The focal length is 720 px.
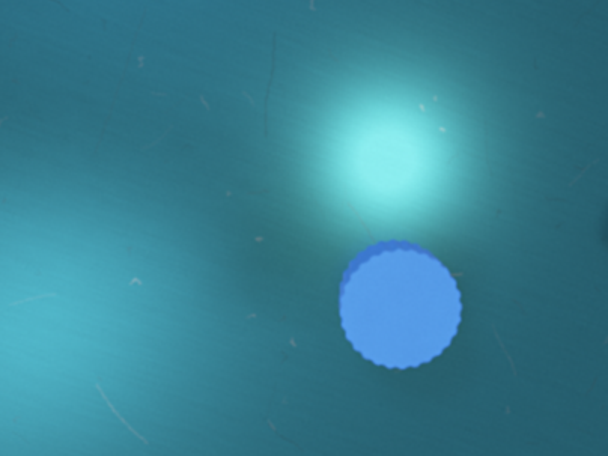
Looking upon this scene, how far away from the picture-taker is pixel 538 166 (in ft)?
0.580

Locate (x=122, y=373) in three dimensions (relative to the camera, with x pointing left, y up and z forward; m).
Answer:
(0.046, -0.037, 0.187)

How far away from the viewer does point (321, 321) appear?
183 mm

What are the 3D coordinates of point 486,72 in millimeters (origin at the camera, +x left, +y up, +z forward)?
(-45, 38, 175)

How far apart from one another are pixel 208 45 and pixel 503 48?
71 millimetres

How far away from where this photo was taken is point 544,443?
0.606ft

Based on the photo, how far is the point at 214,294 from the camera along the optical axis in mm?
184

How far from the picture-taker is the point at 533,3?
17.3cm

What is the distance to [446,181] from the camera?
17.8 cm

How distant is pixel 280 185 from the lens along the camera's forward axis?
18.0 centimetres

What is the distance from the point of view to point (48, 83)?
18.0cm

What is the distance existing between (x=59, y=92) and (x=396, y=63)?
0.081 meters
